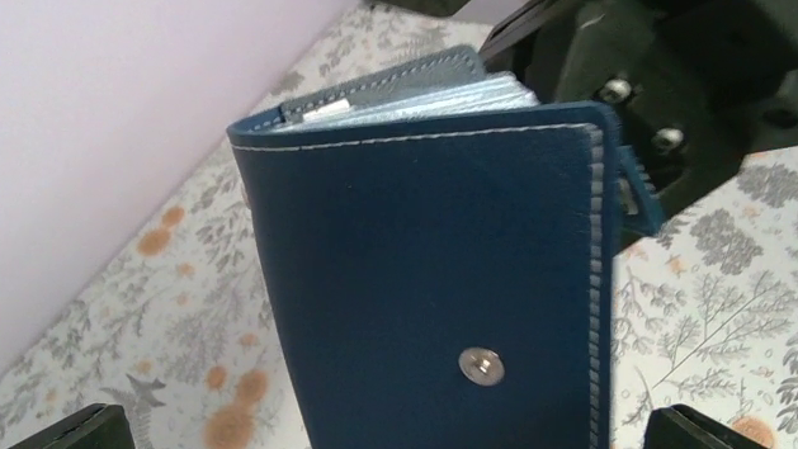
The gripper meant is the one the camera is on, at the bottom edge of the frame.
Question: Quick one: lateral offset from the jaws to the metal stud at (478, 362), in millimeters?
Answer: 19mm right

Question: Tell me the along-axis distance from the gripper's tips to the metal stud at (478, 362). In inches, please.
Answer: 0.8in

